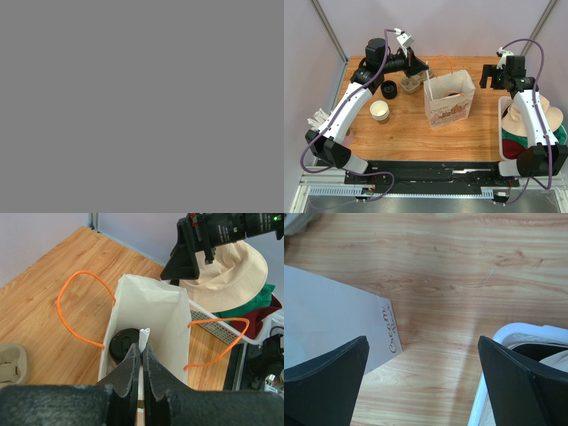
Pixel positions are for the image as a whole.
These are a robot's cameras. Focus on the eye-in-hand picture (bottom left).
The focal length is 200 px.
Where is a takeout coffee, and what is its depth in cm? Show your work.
Location: (124, 345)
Edge pixels: (110, 356), (134, 328)
Size in pixels = √((134 − 110)² + (356 − 328)²) = 37 px
True size ≈ 8.3 cm
Depth = focal length × true size ÷ size in pixels = 200 × 8.3 ÷ 37 = 44.9 cm
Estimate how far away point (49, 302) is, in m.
0.589
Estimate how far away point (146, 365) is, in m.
0.101
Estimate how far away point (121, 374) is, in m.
0.088
